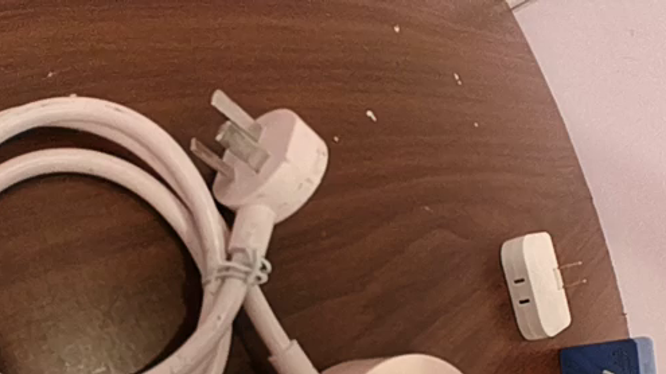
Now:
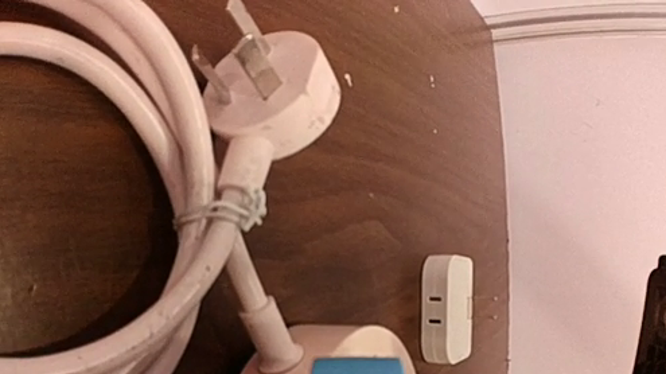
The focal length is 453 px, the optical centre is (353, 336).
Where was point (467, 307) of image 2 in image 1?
[556, 278]
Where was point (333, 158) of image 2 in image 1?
[379, 190]
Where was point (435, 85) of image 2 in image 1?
[462, 81]
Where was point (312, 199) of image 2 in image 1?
[371, 233]
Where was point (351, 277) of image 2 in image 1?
[428, 287]
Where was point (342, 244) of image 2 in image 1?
[411, 261]
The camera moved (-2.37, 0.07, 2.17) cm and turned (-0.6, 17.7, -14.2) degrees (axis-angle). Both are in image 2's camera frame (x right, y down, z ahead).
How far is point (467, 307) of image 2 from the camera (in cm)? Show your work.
In image 1: (556, 278)
Lens distortion: too large to triangulate
Depth by eye ≈ 28.0 cm
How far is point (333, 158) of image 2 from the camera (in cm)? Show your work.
In image 1: (379, 190)
Lens distortion: too large to triangulate
Depth by eye ≈ 17.0 cm
